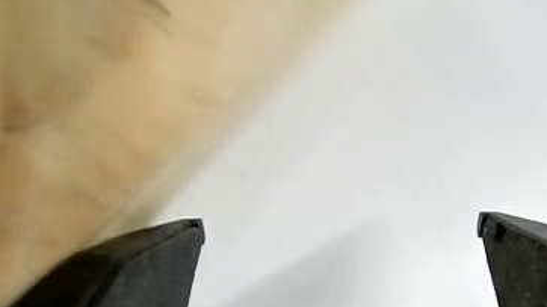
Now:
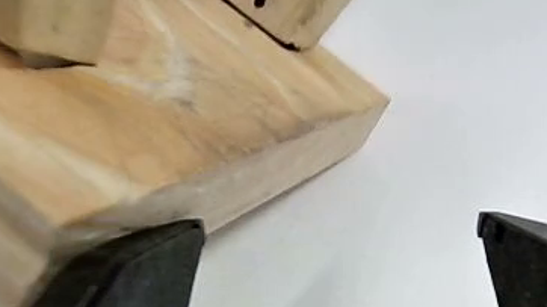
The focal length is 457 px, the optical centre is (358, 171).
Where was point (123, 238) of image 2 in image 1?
on the gripper
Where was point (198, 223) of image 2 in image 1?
on the gripper
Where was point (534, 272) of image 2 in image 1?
on the gripper
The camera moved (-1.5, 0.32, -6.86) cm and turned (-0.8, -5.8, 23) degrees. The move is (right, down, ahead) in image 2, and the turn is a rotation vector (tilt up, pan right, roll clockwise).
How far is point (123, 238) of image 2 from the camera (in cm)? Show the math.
Same point in image 1: it moves with the camera, so can't triangulate
Depth ≈ 8.2 cm
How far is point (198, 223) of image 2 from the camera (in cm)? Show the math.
Same point in image 1: it moves with the camera, so can't triangulate
Depth ≈ 9.4 cm
